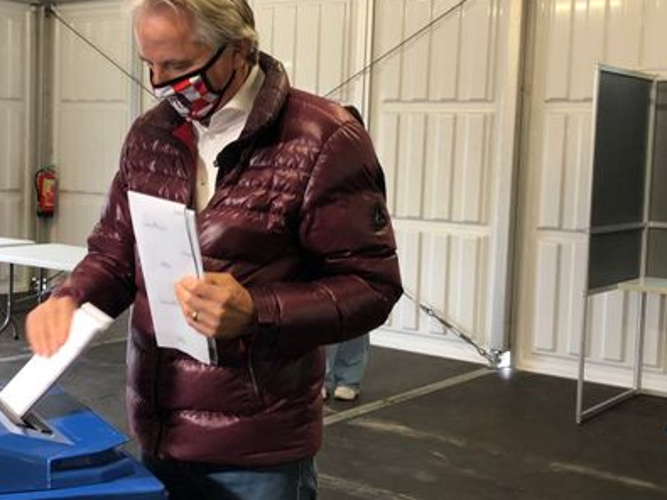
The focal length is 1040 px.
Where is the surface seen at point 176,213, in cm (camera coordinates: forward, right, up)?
(133, -20, 5)

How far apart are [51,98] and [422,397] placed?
4990 mm

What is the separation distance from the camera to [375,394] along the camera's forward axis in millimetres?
5795

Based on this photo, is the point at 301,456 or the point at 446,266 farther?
the point at 446,266

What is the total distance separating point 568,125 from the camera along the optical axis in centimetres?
641

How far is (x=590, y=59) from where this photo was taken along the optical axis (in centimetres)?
631

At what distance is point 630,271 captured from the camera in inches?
231

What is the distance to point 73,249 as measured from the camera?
6.98 meters

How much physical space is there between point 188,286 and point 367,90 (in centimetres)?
593

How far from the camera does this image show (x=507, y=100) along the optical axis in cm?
650

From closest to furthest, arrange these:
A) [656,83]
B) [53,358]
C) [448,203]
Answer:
[53,358] < [656,83] < [448,203]

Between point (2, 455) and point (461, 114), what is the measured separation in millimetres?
5748

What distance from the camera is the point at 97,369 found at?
6061mm

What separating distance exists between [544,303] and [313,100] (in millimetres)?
5231

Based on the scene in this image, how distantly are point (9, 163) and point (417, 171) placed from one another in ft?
12.8

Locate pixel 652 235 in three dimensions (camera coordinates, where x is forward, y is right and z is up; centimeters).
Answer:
(607, 180, 8)

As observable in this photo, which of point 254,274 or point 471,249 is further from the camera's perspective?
point 471,249

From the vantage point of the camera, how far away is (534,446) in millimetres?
4913

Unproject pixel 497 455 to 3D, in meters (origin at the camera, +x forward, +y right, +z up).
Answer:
(4.74, 0.73, -0.92)

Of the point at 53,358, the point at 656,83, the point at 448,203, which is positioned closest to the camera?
the point at 53,358

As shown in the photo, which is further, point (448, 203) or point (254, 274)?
point (448, 203)

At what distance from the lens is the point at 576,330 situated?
648 centimetres

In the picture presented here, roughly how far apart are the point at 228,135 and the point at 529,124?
519cm
